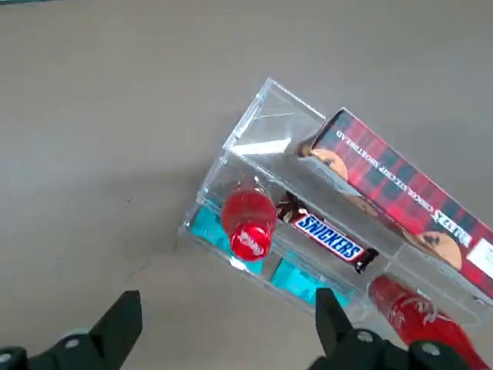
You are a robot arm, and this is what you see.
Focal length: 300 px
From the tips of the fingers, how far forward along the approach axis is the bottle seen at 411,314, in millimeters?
135mm

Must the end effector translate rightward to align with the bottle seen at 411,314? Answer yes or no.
Yes

